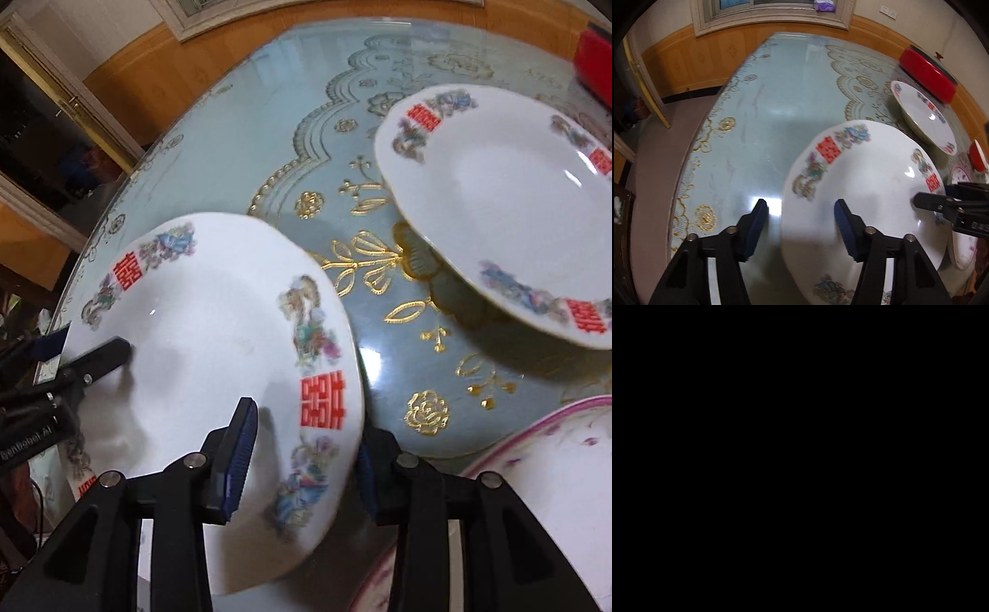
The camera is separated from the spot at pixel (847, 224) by 83 millimeters.
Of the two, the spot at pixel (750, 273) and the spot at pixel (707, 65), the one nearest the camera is the spot at pixel (750, 273).
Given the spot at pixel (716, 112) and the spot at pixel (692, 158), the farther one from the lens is the spot at pixel (716, 112).
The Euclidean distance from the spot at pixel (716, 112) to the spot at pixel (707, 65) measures 1540 millimeters.
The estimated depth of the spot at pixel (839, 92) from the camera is 224 millimeters.
